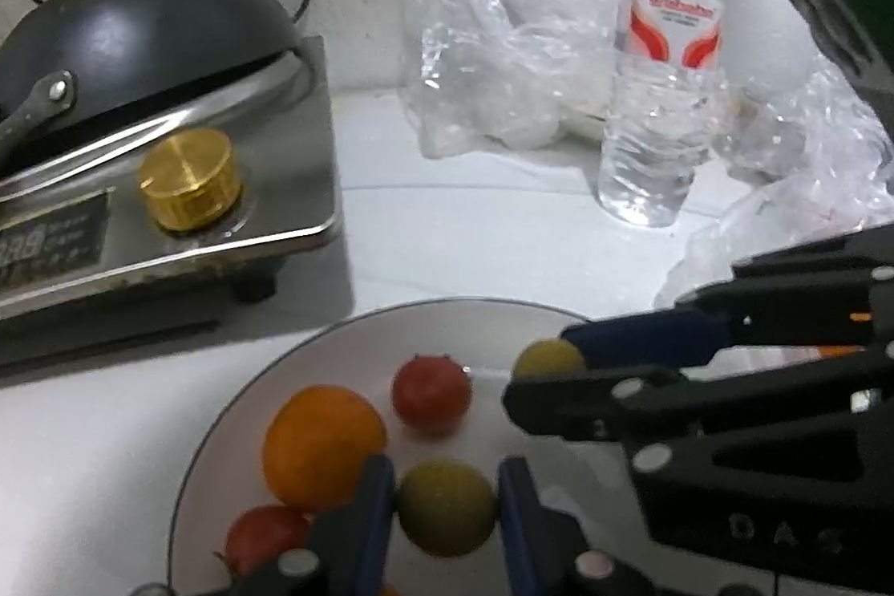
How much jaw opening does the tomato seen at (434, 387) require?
2.7 centimeters

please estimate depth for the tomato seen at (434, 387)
16.1 centimeters

